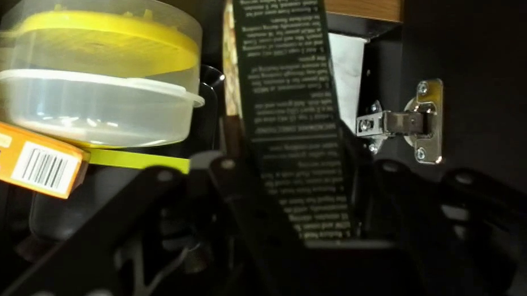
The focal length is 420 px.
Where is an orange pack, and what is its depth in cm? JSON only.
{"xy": [10, 153], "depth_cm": 31.5}
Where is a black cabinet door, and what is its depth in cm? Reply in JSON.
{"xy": [500, 54], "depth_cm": 21.6}
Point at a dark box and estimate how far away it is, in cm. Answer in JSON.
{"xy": [282, 66], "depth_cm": 14.2}
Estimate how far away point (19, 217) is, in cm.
50.1
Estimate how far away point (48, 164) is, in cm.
32.1
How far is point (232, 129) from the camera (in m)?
0.153
